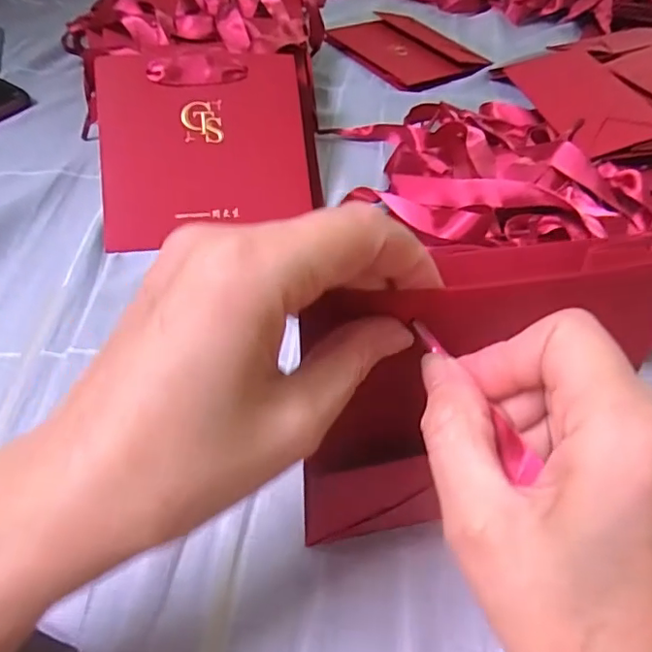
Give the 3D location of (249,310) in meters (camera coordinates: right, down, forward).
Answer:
(-0.017, -0.003, 0.121)

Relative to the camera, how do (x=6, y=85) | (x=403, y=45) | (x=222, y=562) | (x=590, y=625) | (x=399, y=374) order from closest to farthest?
(x=590, y=625)
(x=399, y=374)
(x=222, y=562)
(x=6, y=85)
(x=403, y=45)

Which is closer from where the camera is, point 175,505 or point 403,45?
point 175,505

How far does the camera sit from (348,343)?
6.37 inches

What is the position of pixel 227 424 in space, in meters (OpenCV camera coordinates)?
(-0.023, 0.023, 0.125)

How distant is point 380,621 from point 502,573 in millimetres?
117

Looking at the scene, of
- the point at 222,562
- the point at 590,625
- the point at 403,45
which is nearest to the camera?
the point at 590,625

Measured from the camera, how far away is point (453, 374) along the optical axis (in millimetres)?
165

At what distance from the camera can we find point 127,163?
0.363m

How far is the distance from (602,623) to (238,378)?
98 mm

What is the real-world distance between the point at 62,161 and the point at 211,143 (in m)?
0.124

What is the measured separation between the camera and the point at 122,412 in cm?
12.1

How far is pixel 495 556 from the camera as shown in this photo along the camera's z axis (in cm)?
13.4

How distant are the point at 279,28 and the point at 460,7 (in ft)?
1.128

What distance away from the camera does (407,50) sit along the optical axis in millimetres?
575

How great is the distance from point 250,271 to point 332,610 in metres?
0.173

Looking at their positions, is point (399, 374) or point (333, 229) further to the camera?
point (399, 374)

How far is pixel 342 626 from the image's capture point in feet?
0.746

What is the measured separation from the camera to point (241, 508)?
257 mm

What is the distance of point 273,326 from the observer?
127 mm

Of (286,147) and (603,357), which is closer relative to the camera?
(603,357)

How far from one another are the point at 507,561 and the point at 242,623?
0.139 meters

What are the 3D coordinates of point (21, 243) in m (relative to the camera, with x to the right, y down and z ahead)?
(-0.196, -0.053, 0.350)
